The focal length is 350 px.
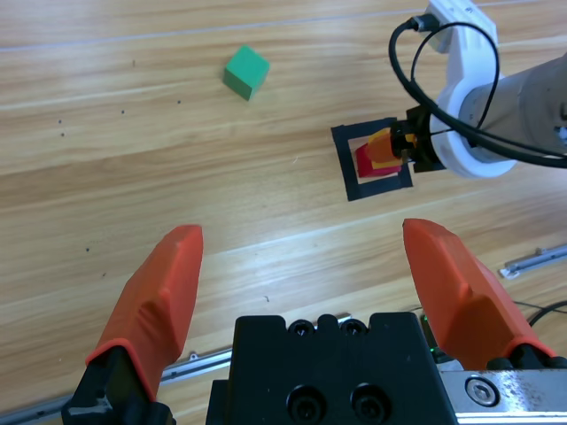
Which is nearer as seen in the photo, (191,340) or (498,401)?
(498,401)

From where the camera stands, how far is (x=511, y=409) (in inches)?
2.70

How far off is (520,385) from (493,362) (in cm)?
1.2

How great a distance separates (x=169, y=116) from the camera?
427mm

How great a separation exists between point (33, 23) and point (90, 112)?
0.397 ft

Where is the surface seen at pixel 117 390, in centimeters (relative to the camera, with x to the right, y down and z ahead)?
(-3.7, 4.0, 7.8)

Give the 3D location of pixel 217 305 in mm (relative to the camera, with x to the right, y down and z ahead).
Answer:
(-78, 108, 420)

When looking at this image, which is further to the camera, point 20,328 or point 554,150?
point 20,328

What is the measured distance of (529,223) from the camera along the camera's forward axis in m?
0.528

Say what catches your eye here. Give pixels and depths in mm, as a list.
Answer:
- metal rail [532, 258]: 511 mm

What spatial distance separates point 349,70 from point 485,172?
0.865 ft

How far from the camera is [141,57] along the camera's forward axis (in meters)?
0.425

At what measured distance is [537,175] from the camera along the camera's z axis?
539 millimetres

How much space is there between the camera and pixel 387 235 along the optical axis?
0.476 meters

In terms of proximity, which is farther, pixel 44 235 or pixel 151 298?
pixel 44 235

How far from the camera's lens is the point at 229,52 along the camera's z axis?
0.450 meters

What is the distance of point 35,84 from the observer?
1.304ft

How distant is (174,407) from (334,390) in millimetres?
405
